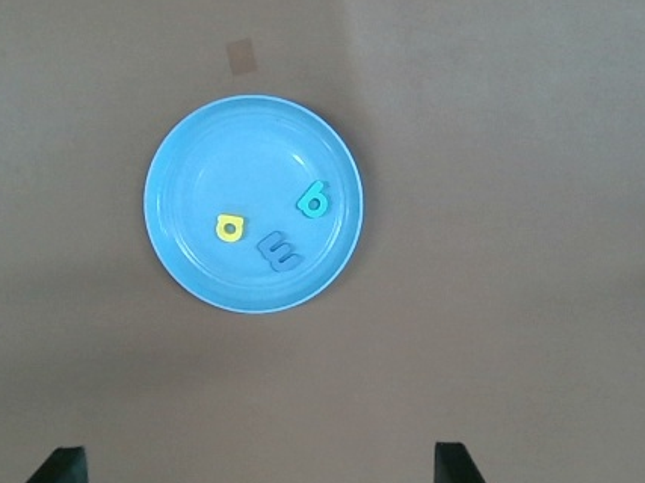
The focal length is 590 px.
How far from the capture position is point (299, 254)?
1.810 feet

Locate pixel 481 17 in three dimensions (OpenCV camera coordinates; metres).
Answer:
(0.143, -0.203, 0.530)

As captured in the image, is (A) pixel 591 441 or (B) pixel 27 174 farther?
(A) pixel 591 441

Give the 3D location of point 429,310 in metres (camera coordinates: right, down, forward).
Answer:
(0.103, 0.066, 0.572)

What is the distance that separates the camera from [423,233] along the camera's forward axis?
1.837ft

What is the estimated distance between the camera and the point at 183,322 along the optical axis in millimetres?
564

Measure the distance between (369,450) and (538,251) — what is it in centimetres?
25.8

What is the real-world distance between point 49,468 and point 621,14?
1.914ft

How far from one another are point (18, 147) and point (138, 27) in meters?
0.157

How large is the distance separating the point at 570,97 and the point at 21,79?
0.505 meters

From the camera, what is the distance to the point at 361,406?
0.585 m

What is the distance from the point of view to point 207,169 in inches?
21.15

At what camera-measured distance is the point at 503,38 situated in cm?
53.4

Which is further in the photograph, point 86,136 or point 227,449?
point 227,449

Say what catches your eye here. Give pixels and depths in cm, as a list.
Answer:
- blue plate (206,160): 53.5 cm

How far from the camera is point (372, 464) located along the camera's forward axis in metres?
0.595

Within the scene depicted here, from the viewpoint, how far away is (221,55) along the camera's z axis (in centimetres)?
52.6
